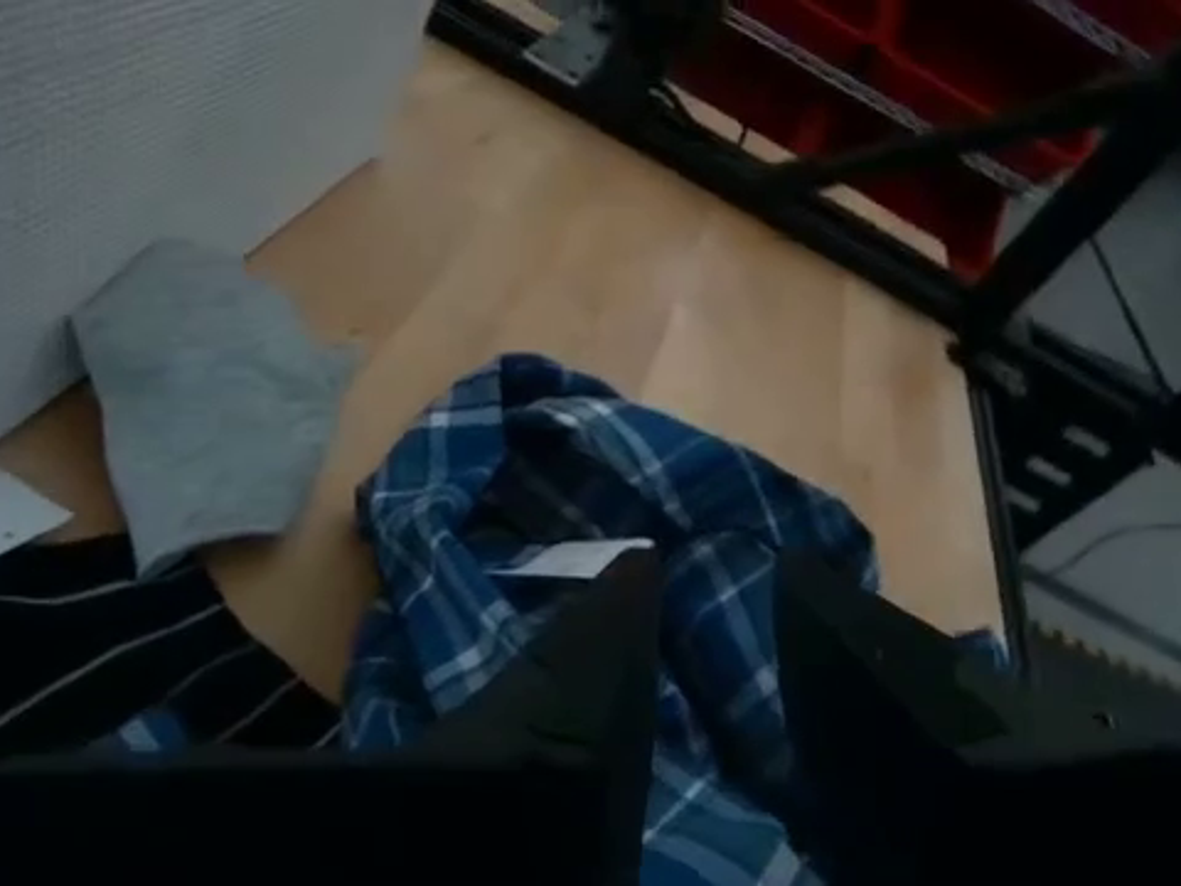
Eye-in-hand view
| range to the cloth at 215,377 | 295 mm |
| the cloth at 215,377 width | 95 mm |
